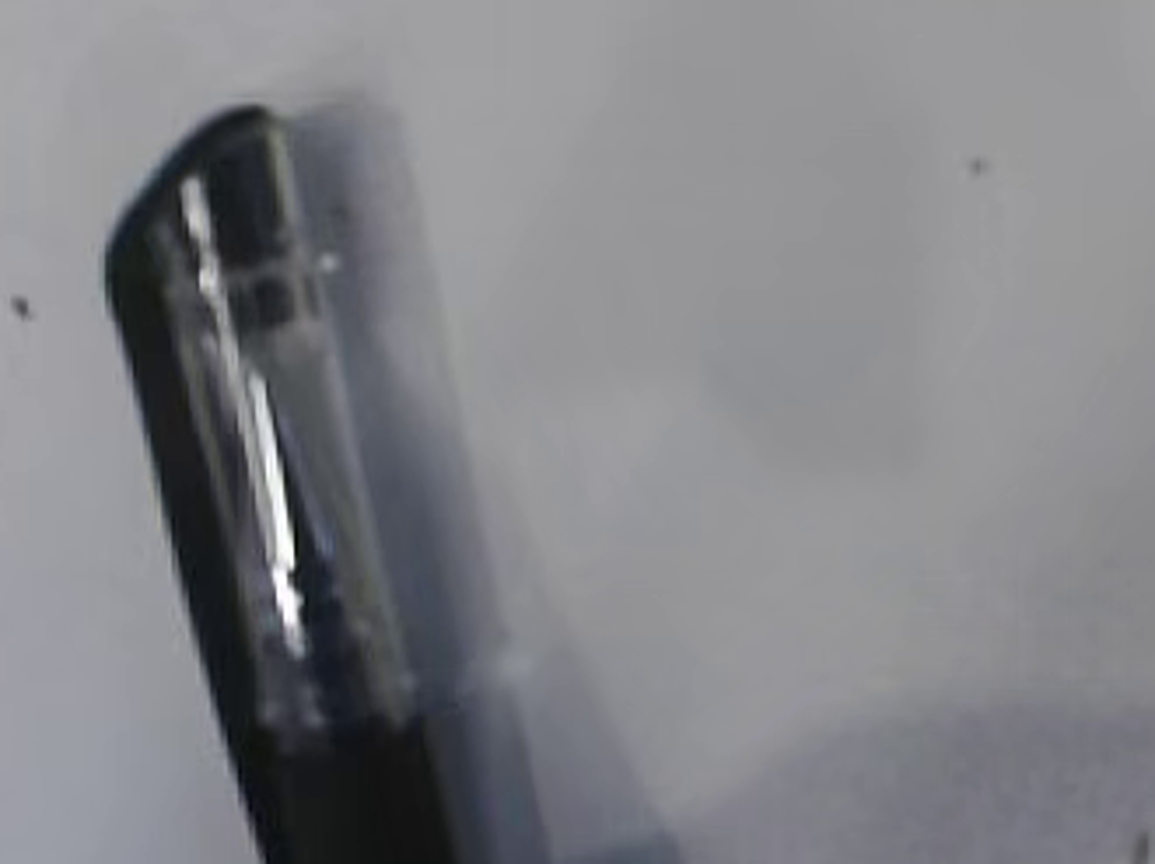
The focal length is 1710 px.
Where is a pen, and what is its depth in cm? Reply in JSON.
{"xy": [215, 267], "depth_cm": 10.1}
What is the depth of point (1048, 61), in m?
0.104
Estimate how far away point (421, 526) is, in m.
0.112
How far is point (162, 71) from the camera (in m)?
0.104
